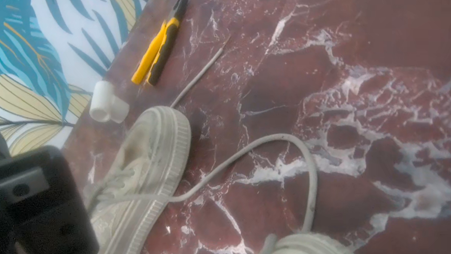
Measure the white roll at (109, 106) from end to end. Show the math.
Real size ~ 5.5 cm
Opposite edges: (106, 121), (113, 88)
Size in the image = sqrt((113 - 106)**2 + (121 - 88)**2) = 34 px
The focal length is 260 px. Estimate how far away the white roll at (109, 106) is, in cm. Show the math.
Depth = focal length * real size / size in the image = 260 * 5.5 / 34 = 42.1 cm
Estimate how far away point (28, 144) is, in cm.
63.9
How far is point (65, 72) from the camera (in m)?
0.64
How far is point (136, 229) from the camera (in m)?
0.29
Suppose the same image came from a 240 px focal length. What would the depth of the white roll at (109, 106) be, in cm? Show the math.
Depth = focal length * real size / size in the image = 240 * 5.5 / 34 = 38.8 cm
